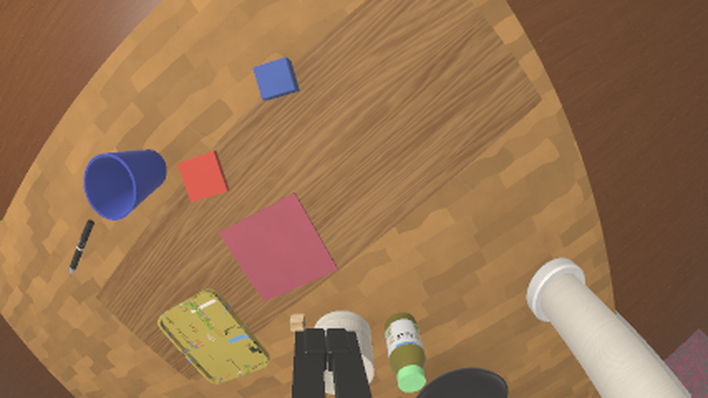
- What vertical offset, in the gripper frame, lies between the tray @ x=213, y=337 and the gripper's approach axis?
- 15.1 centimetres down
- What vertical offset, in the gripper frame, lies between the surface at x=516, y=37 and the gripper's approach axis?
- 24.0 centimetres up
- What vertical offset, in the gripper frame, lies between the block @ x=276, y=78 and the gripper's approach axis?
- 16.9 centimetres up
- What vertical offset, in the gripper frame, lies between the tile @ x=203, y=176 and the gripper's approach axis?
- 7.5 centimetres up
